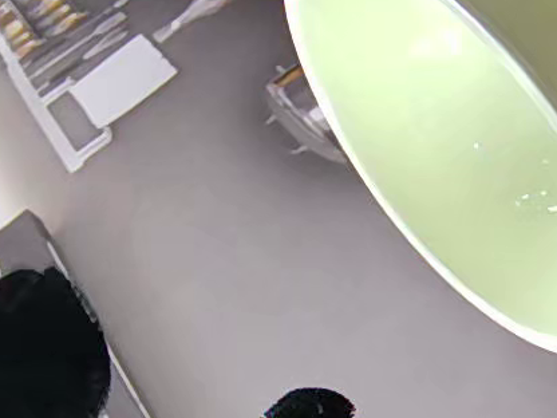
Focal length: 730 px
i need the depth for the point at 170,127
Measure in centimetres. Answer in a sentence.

Relative to the camera, the point at 170,127 sits at a depth of 68.4 centimeters.

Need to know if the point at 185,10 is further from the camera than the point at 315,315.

Yes

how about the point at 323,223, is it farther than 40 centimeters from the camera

Yes

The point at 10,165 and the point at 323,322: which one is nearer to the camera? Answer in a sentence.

Out of the point at 10,165 and the point at 323,322, closest to the camera is the point at 323,322.

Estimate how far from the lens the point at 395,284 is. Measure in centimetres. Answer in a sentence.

The estimated depth of the point at 395,284 from the camera is 53.4 centimeters.

